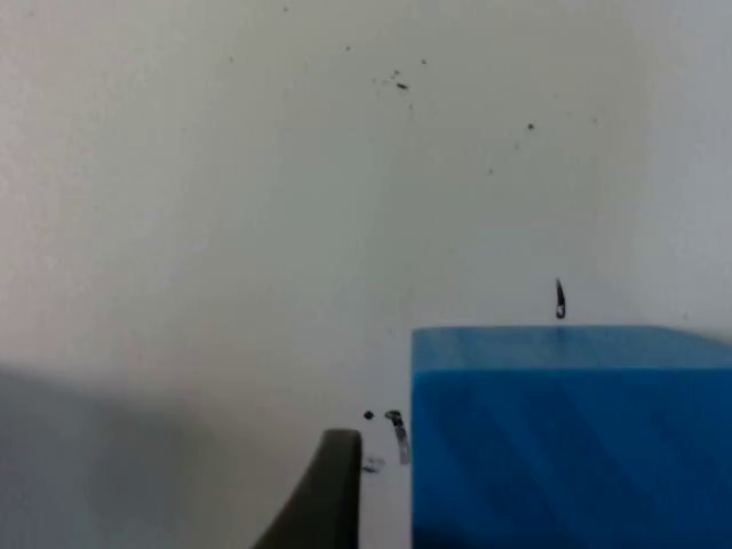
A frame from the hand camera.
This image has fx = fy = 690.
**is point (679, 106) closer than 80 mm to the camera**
no

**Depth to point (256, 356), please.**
Approximately 157 mm.

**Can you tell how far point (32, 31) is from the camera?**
I'd estimate 160 mm.

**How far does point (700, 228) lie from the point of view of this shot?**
About 149 mm.

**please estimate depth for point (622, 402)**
Somewhere near 95 mm.

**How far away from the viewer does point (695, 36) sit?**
About 149 mm.

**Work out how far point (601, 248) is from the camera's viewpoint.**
It's roughly 150 mm from the lens.

